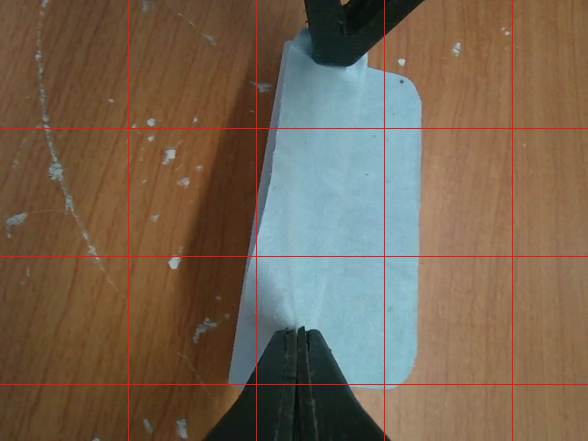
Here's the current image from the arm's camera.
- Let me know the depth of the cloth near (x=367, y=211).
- 14.5 centimeters.
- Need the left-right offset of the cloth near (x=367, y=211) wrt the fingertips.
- Right by 2.9 centimeters.
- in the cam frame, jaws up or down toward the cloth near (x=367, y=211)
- Up.
